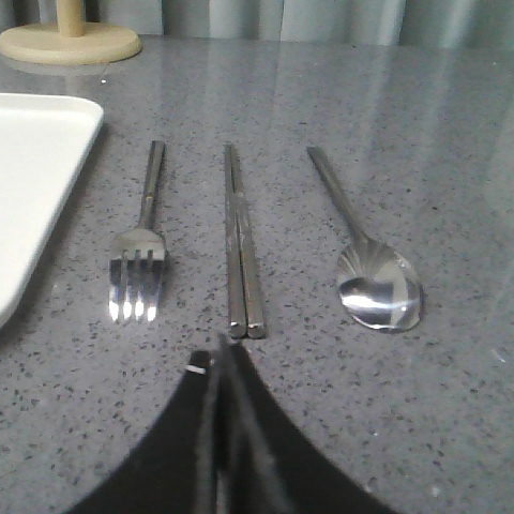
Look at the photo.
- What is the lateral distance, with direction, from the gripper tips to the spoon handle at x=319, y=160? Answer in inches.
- It's 2.6 inches to the right.
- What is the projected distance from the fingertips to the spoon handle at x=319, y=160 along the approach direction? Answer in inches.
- The spoon handle at x=319, y=160 is 9.7 inches ahead.
